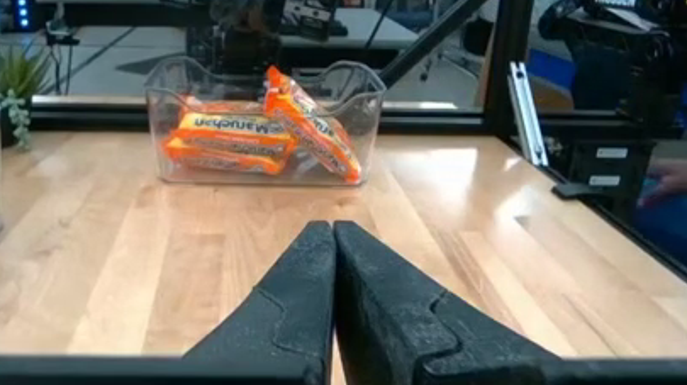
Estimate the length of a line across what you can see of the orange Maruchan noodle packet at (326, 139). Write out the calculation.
True span ≈ 12.8 cm
Edge pixels: (270, 88), (360, 169)
Span in pixels = sqrt((360 - 270)^2 + (169 - 88)^2) = 121 px
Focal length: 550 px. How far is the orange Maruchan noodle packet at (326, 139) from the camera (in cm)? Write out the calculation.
Depth = focal length * true span / span in pixels = 550 * 12.8 / 121 = 58.2 cm
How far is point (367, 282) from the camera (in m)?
0.078
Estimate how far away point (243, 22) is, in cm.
54.0
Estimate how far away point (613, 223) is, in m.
0.527
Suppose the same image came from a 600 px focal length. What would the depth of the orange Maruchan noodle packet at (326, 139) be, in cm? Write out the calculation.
Depth = focal length * true span / span in pixels = 600 * 12.8 / 121 = 63.5 cm
